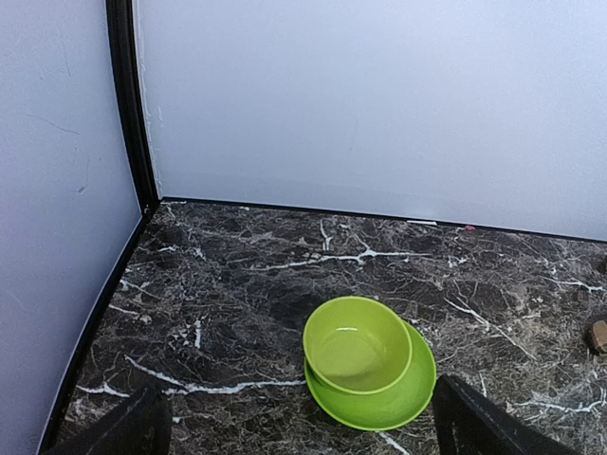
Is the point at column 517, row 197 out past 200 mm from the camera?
yes
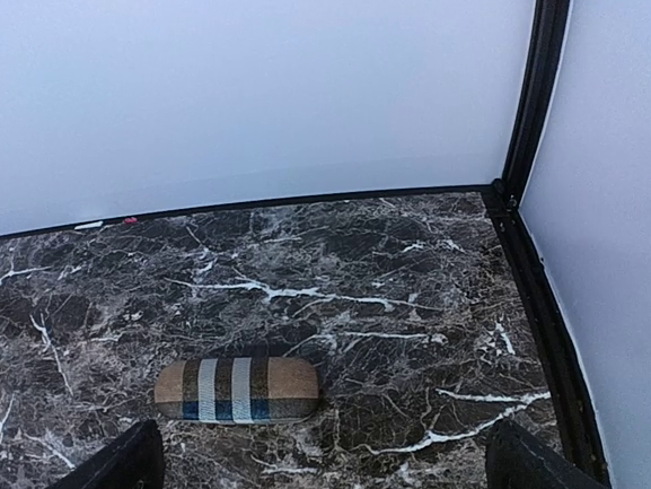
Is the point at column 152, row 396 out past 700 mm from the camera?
no
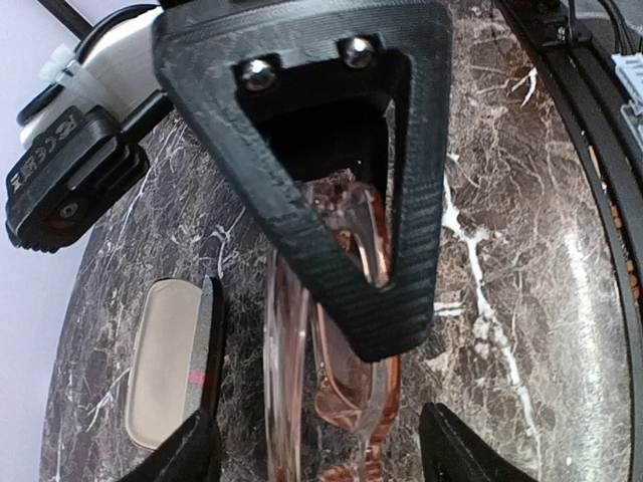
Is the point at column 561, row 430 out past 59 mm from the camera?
yes
